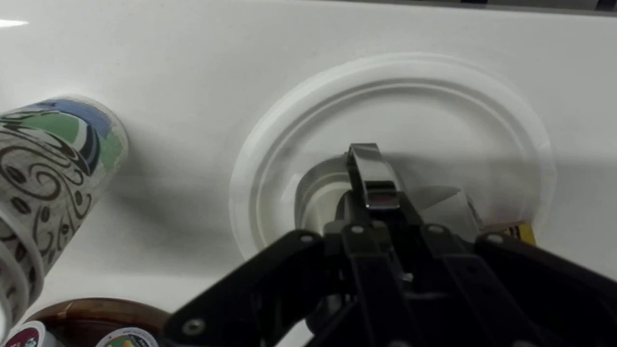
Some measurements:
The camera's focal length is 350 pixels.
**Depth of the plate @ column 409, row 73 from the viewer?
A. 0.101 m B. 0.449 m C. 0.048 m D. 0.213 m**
D.

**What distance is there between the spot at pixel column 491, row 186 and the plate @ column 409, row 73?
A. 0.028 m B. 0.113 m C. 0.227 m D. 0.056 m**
B.

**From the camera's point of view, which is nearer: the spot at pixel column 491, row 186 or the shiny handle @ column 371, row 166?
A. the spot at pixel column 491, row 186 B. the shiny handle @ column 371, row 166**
B.

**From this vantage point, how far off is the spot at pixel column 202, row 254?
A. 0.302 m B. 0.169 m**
A.

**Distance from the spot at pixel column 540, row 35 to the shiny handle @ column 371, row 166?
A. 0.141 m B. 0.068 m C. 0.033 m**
A.

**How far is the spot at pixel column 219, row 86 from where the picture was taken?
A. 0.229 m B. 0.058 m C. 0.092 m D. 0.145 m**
A.

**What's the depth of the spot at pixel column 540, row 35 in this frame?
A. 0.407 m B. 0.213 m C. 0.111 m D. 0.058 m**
B.

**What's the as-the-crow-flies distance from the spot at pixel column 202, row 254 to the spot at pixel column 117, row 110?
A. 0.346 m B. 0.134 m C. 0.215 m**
B.

